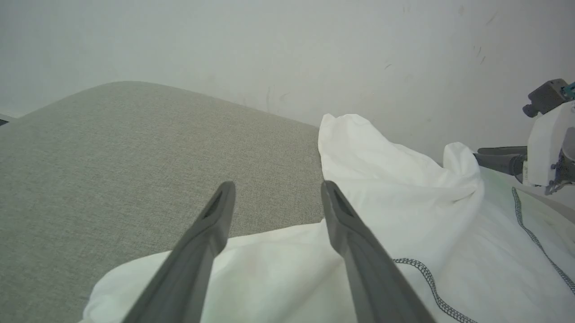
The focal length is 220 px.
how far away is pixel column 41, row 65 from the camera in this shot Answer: Looks like 55.3 cm.
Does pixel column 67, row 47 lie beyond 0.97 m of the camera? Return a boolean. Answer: False
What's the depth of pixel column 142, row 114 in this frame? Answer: Looks like 29.7 cm.
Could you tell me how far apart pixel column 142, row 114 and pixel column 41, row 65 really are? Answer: The distance is about 56.1 cm.
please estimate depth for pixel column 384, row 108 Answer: Approximately 52.2 cm.
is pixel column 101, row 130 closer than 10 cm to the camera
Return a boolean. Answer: False
